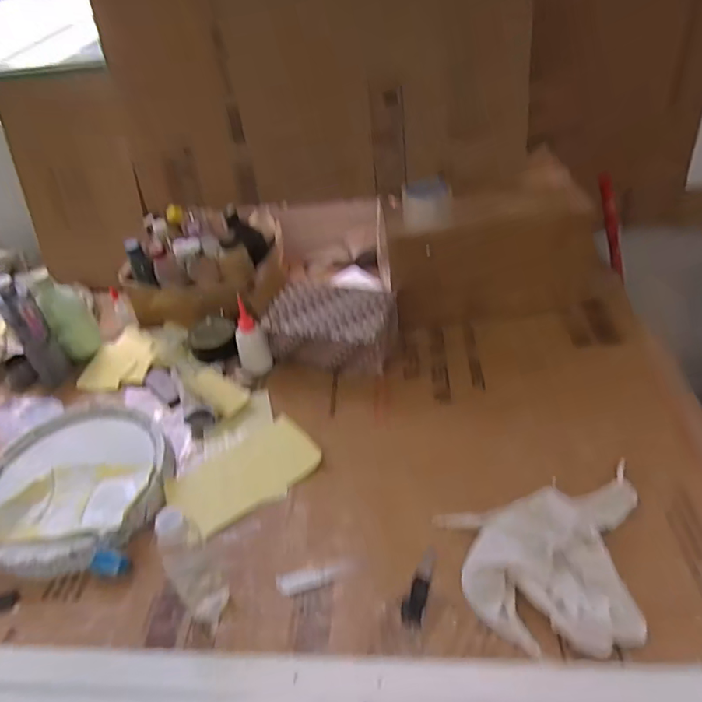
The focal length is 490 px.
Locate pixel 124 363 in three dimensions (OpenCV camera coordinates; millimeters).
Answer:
(-456, 26, 992)

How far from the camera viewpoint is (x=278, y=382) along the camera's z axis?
3.085ft

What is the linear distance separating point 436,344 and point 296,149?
475mm

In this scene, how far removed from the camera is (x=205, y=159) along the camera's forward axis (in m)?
1.034

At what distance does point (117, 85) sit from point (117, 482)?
75.2 cm

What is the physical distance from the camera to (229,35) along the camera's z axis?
863 millimetres

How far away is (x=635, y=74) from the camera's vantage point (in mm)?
1002

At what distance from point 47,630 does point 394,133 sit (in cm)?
93.8

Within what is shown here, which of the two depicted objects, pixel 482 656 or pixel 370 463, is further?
pixel 370 463

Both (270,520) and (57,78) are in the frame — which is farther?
(57,78)

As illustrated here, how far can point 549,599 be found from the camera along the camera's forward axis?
56.6 centimetres

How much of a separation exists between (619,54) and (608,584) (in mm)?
1002

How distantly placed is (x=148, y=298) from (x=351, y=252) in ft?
1.515

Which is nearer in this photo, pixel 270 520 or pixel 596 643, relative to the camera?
pixel 596 643

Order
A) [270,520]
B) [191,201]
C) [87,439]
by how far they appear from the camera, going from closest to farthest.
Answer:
[270,520]
[87,439]
[191,201]

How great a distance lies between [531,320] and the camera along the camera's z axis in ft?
3.283

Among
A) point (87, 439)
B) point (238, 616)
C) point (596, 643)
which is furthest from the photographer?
point (87, 439)

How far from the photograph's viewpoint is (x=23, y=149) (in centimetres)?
101.7

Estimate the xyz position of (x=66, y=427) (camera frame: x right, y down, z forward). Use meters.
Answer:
(-0.473, 0.127, 0.818)

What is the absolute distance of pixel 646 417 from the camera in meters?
0.751

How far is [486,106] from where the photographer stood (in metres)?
0.866

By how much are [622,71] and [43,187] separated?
124.1 centimetres

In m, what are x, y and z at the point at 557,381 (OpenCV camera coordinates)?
(0.359, 0.053, 0.856)
